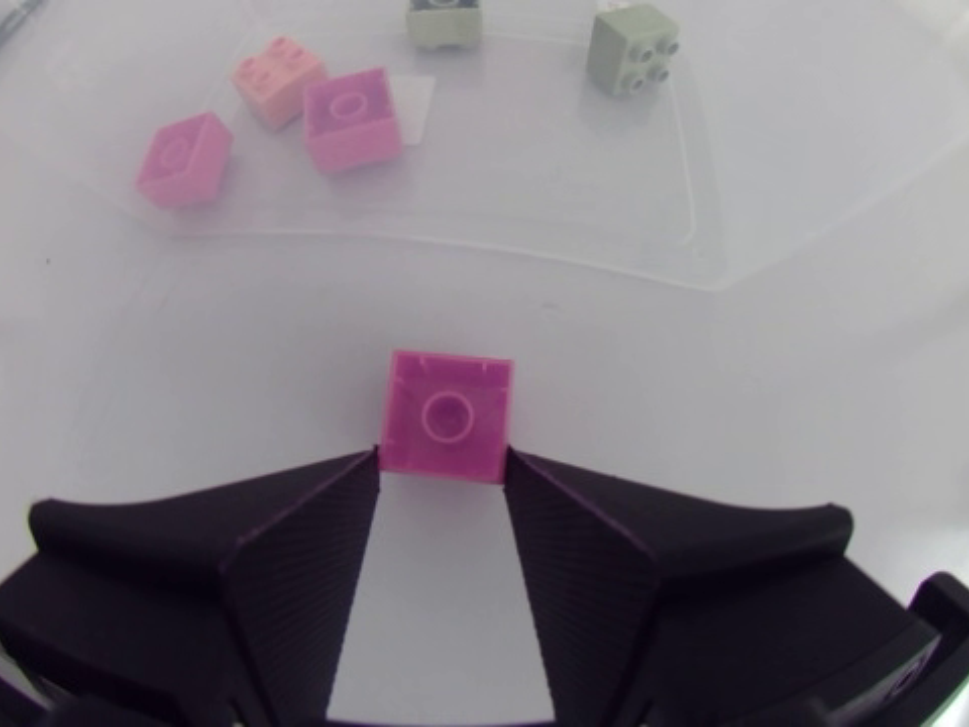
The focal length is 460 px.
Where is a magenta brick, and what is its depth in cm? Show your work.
Pixel: (449, 412)
Endpoints: (383, 409), (508, 423)
Span in the image = √((508 - 383)² + (423 - 409)²) = 126 px
Actual span ≈ 3.0 cm
Distance = focal length · actual span / span in the image = 460 · 3.0 / 126 = 11.0 cm
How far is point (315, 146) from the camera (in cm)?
13.9
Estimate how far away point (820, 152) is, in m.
0.154
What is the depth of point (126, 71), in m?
0.208
